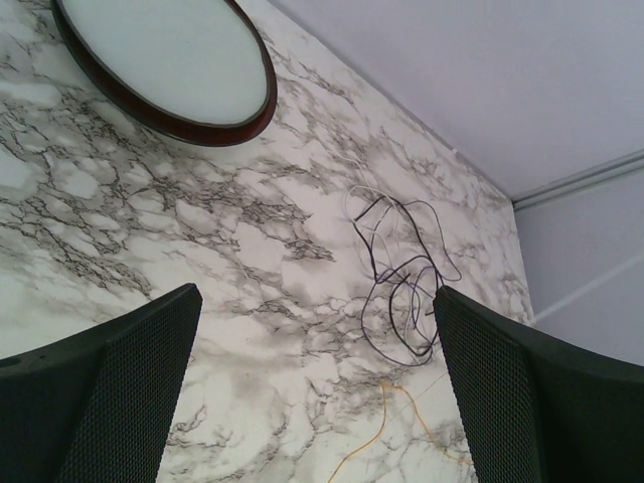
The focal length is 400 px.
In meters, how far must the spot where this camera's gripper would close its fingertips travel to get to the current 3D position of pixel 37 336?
0.20

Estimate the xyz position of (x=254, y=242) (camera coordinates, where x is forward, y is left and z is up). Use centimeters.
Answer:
(37.2, 6.4, 0.1)

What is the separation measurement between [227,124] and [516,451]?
33.9 centimetres

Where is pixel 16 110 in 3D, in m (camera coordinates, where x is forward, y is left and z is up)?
(0.268, 0.209, 0.091)

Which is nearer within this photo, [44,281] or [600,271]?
[44,281]

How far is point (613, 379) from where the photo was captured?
0.199ft

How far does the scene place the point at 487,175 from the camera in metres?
0.87

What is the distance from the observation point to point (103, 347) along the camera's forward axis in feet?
0.28

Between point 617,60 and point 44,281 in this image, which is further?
point 617,60

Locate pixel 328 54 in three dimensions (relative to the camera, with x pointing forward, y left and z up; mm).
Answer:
(557, -10, 267)

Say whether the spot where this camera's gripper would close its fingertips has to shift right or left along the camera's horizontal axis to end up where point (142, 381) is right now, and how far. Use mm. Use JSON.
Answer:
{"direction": "left", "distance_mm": 41}

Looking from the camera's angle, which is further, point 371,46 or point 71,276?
point 371,46

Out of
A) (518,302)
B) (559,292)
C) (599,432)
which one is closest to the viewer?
(599,432)

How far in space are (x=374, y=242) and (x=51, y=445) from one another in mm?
448

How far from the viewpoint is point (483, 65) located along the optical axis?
0.63m

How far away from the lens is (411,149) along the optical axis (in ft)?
2.11

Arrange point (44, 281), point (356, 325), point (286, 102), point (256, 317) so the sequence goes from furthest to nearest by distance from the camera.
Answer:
point (286, 102)
point (356, 325)
point (256, 317)
point (44, 281)

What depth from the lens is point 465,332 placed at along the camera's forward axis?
0.12 m

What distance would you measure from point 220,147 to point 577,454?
1.091 feet

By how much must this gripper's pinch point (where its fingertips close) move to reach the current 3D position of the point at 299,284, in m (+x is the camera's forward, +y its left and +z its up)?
(0.245, 0.016, -0.023)

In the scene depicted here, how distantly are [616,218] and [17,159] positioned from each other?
3.210ft

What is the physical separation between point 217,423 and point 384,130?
0.47m

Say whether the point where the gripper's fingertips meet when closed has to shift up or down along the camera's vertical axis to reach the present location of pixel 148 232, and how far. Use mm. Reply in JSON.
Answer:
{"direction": "up", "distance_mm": 26}

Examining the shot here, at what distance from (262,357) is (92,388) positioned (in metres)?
0.27

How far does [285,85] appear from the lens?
0.47m

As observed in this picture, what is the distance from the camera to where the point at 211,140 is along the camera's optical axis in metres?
0.34

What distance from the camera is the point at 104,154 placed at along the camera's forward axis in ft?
0.98
